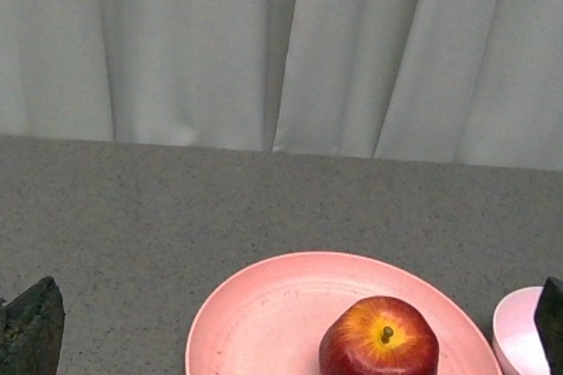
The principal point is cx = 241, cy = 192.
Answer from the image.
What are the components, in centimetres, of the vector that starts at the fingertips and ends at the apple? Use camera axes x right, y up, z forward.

(7.8, -8.1, 26.1)

